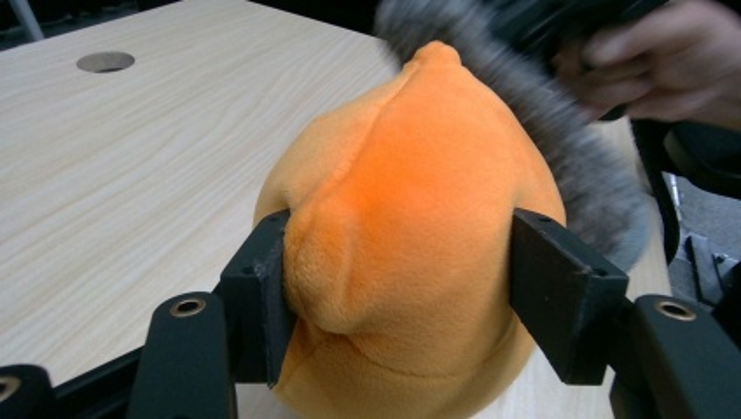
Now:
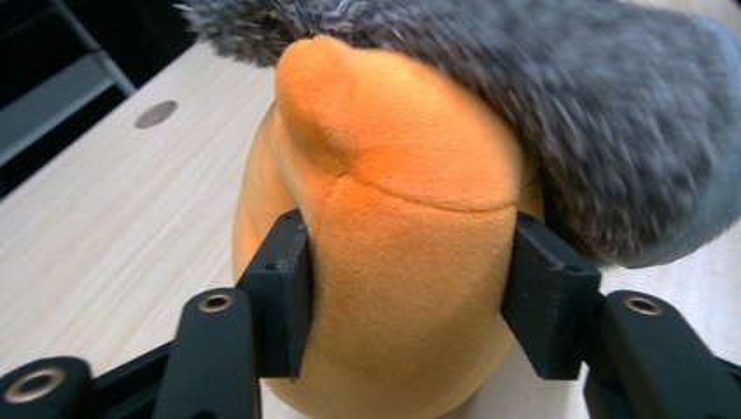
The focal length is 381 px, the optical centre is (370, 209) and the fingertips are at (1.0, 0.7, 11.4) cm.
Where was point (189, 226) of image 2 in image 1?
[139, 192]
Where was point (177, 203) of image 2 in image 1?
[126, 164]
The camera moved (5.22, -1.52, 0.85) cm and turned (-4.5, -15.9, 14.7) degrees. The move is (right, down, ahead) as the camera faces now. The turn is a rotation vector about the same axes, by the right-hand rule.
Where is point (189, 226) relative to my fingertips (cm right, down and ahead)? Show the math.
In image 1: (139, 192)
Lens distortion: small
With the camera's turn undone = (139, 192) rotated by (4.5, 15.9, -14.7) degrees = (264, 206)
Parallax in x = 264 - 189 = 75 px
Pixels from centre = 264 - 370 = -106 px
Depth = (focal length * move right - pixels from centre * move ahead) / parallax = (381 * 5.22 - (-106) * 0.85) / 75 = (1988.82 - (-90.1)) / 75 = 2078.92 / 75 = 27.7 cm
Right of the camera = (x - centre x) * depth / focal length = (189 - 370) * 27.7 / 381 = -13.2 cm
Down from the camera = (y - centre y) * depth / focal length = (226 - 209) * 27.7 / 381 = 1.2 cm
From the fingertips = (right, down, depth) - fingertips = (-13.2, 1.2, 27.7) - (1.0, 0.7, 11.4) = (-14.2, 0.5, 16.3) cm
Between the fingers? no
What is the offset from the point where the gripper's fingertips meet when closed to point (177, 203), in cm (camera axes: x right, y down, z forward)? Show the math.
In image 1: (126, 164)
Lens distortion: small
With the camera's turn undone = (126, 164) rotated by (4.5, 15.9, -14.7) degrees = (247, 185)
Parallax in x = 247 - 177 = 70 px
Pixels from centre = 247 - 370 = -123 px
Depth = (focal length * move right - pixels from centre * move ahead) / parallax = (381 * 5.22 - (-123) * 0.85) / 70 = (1988.82 - (-104.55)) / 70 = 2093.37 / 70 = 29.9 cm
Right of the camera = (x - centre x) * depth / focal length = (177 - 370) * 29.9 / 381 = -15.1 cm
Down from the camera = (y - centre y) * depth / focal length = (203 - 209) * 29.9 / 381 = -0.5 cm
From the fingertips = (right, down, depth) - fingertips = (-15.1, -0.5, 29.9) - (1.0, 0.7, 11.4) = (-16.1, -1.2, 18.5) cm
Between the fingers? no
